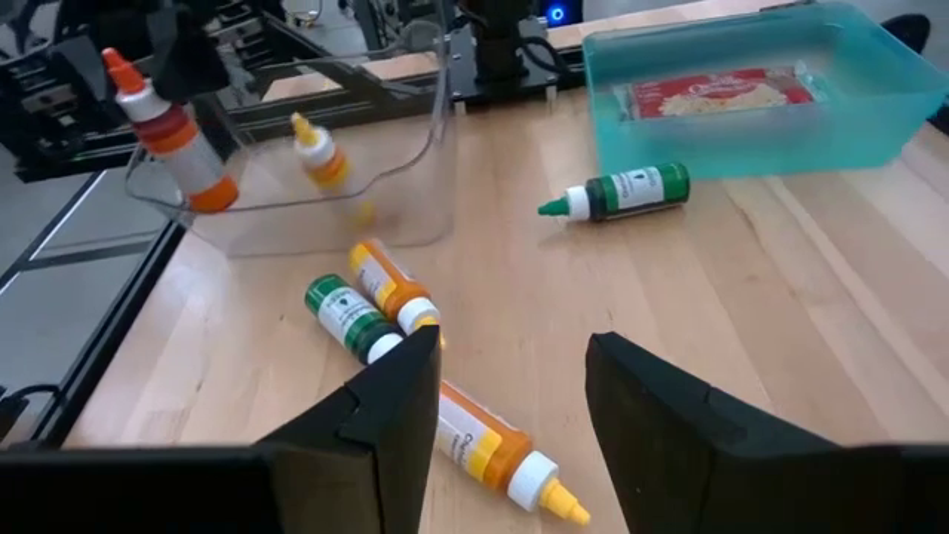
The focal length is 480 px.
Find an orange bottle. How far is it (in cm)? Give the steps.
Position in the image: (485, 445)
Endpoints: (492, 487), (526, 435)
Size in the image = sqrt((526 - 492)**2 + (487 - 435)**2) = 62 px
True size ~ 3.2 cm
Depth = focal length * true size / size in the image = 480 * 3.2 / 62 = 24.8 cm
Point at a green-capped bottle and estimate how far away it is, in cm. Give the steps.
Position in the image: (644, 190)
Endpoints: (538, 210), (688, 181)
Size in the image = sqrt((688 - 538)**2 + (210 - 181)**2) = 153 px
True size ~ 12.0 cm
Depth = focal length * true size / size in the image = 480 * 12.0 / 153 = 37.6 cm
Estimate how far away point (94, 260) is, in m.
1.940
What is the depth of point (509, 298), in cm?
36.3
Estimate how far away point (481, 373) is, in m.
0.321
